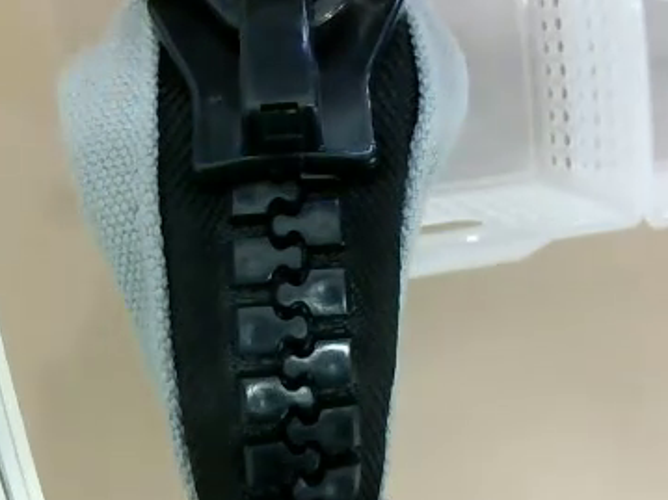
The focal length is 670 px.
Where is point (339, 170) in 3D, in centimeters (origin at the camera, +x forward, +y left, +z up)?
(7.7, -0.1, 0.9)

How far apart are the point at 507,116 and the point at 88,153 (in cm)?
30.2

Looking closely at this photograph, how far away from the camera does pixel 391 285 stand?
80 mm

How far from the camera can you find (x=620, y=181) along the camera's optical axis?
0.31 m

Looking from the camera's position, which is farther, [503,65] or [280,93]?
[503,65]

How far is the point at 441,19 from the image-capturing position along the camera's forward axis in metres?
0.33

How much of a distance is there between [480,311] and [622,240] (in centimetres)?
10.7

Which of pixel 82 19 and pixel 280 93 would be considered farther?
pixel 82 19

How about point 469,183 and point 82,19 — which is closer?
point 82,19

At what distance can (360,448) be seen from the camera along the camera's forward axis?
78mm

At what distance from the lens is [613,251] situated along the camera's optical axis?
1.291 ft

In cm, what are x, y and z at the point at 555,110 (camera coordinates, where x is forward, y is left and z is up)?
(34.1, -11.8, 7.3)

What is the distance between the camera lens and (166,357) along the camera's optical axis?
3.05 inches

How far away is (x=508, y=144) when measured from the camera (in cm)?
35.3

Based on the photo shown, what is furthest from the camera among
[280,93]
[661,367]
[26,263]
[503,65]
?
[661,367]

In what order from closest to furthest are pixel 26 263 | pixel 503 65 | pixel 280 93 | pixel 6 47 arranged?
pixel 280 93 → pixel 6 47 → pixel 26 263 → pixel 503 65

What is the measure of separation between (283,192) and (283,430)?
0.03m

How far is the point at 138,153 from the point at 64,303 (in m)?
0.25

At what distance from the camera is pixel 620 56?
29.2cm

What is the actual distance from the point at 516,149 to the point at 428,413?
154 millimetres

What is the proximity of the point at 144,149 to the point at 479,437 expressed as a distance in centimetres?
35.3

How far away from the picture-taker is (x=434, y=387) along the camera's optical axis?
0.37 m

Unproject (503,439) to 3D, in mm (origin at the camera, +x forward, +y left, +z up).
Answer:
(395, -105, -114)
